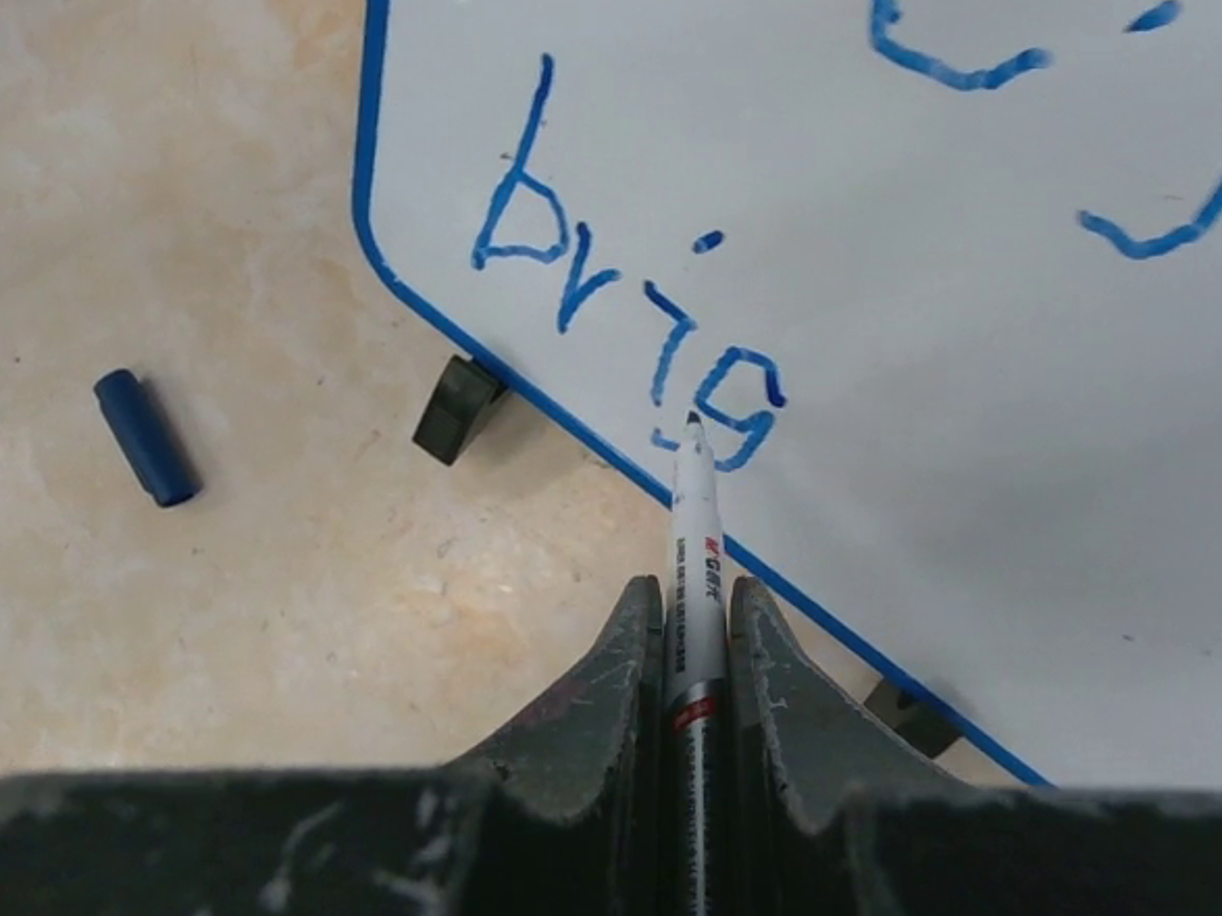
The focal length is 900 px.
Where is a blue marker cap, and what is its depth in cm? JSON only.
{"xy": [125, 404], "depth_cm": 26.1}
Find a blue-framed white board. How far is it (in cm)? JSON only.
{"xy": [1096, 259], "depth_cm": 14.9}
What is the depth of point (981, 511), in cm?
19.0
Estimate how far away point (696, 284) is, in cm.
19.4
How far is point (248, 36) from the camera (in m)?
0.277
